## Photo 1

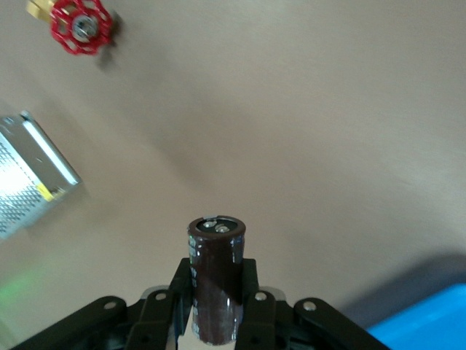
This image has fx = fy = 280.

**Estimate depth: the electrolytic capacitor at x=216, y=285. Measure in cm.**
It's about 14 cm away.

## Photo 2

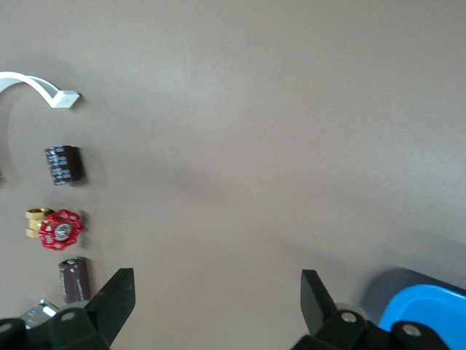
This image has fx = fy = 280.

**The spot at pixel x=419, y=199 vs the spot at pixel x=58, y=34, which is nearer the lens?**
That would be the spot at pixel x=419, y=199.

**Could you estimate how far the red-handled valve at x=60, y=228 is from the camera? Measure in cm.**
The camera is 35 cm from the red-handled valve at x=60, y=228.

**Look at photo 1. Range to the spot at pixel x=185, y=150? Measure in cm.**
The camera is 28 cm from the spot at pixel x=185, y=150.

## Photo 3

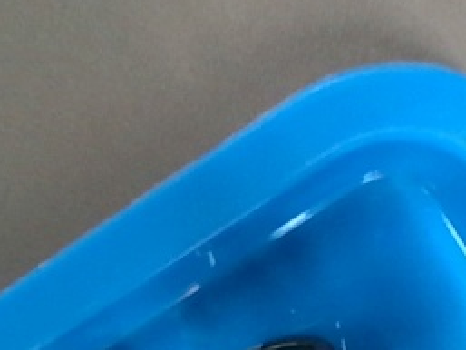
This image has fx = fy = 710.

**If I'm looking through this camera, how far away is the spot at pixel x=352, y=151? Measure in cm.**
The camera is 13 cm from the spot at pixel x=352, y=151.

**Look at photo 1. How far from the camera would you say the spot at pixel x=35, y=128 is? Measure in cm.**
31 cm, roughly.

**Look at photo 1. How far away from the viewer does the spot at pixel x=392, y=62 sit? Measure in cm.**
22 cm, roughly.

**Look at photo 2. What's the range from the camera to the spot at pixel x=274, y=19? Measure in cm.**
About 30 cm.

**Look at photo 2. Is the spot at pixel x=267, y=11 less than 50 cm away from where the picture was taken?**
Yes

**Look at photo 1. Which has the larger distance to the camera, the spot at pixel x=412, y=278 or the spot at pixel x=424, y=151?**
Farther: the spot at pixel x=412, y=278

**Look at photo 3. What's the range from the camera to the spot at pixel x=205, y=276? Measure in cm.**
I'd estimate 17 cm.

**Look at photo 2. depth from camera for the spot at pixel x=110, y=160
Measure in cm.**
The spot at pixel x=110, y=160 sits about 36 cm away.

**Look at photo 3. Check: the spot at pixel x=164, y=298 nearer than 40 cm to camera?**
Yes

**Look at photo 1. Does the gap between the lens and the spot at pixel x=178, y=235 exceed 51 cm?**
No

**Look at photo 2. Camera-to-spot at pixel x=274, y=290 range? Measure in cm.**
I'd estimate 34 cm.

